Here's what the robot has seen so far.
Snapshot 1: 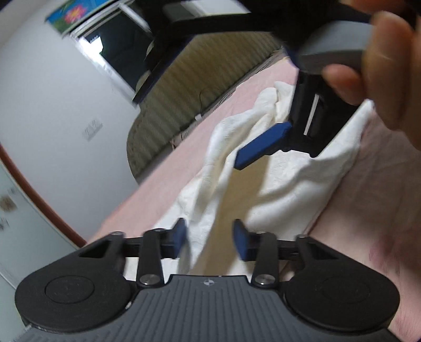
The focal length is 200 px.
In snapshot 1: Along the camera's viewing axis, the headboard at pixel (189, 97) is 1.51 m out.
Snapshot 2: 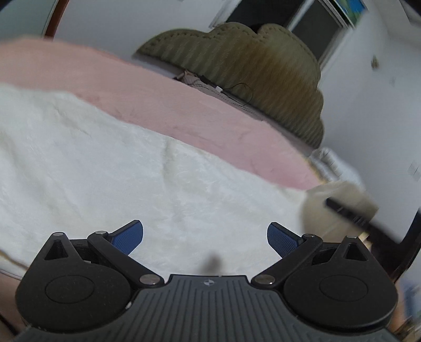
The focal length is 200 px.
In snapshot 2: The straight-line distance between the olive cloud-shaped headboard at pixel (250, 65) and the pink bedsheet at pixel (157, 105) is 1.32 m.
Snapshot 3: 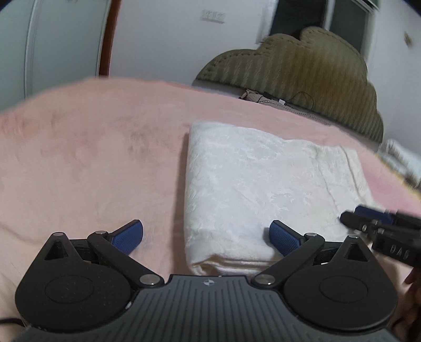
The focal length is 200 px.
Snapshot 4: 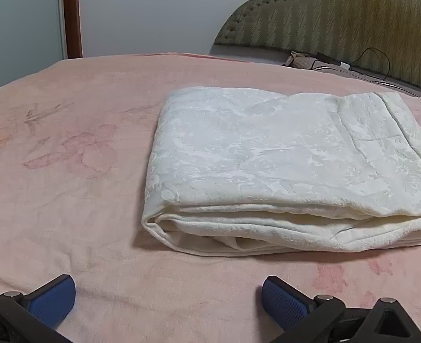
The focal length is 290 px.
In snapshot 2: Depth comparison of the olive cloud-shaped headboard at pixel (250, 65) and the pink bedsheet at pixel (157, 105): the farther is the olive cloud-shaped headboard.
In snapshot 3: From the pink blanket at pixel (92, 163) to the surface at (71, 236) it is 0.11 m.
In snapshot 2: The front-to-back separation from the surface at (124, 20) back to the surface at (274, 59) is 0.39 m.
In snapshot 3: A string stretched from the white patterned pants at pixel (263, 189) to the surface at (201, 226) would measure 0.09 m.
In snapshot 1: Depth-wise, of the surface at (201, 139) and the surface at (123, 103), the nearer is the surface at (201, 139).
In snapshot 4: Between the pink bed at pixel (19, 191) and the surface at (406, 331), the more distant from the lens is the pink bed at pixel (19, 191).
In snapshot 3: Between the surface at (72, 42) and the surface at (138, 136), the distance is 1.13 m.
